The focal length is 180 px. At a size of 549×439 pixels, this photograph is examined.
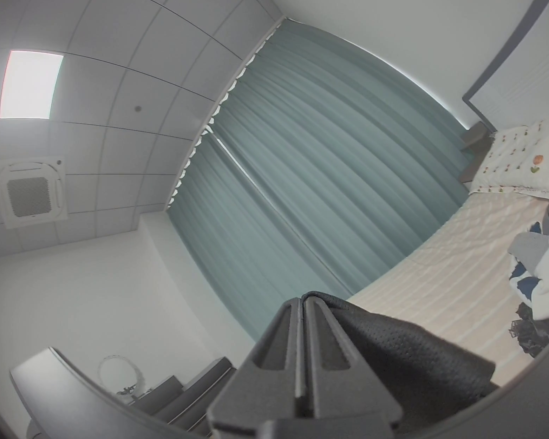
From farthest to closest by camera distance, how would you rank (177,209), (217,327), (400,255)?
1. (177,209)
2. (217,327)
3. (400,255)

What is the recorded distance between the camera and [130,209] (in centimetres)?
240.3

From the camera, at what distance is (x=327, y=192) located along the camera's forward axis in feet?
5.044

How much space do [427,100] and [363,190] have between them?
952 mm

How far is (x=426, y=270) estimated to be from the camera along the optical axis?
68.4 cm

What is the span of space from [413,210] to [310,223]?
0.898m

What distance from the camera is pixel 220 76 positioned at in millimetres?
1738

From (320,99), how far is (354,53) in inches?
22.59

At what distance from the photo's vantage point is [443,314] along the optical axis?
0.407 m

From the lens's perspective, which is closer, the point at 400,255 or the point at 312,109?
the point at 400,255

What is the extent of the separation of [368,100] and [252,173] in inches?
52.37

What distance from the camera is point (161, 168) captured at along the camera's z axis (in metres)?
2.290

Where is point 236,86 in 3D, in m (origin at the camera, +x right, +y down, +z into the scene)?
(-0.499, -1.593, 1.872)

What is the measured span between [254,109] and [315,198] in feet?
3.875

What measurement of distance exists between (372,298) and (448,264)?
0.502m

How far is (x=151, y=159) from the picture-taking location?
206.3cm

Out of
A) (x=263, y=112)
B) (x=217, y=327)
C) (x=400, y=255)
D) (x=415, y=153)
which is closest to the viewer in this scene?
(x=415, y=153)

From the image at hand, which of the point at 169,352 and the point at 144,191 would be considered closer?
the point at 169,352

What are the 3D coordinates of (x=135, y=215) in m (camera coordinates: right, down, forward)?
(-2.221, -0.035, 2.552)

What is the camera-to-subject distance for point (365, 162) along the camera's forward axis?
132.1cm

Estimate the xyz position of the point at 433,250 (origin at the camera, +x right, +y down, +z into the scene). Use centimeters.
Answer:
(84.4, 18.3, 75.0)

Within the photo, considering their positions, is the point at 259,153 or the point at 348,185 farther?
the point at 259,153

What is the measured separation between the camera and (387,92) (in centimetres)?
111.5
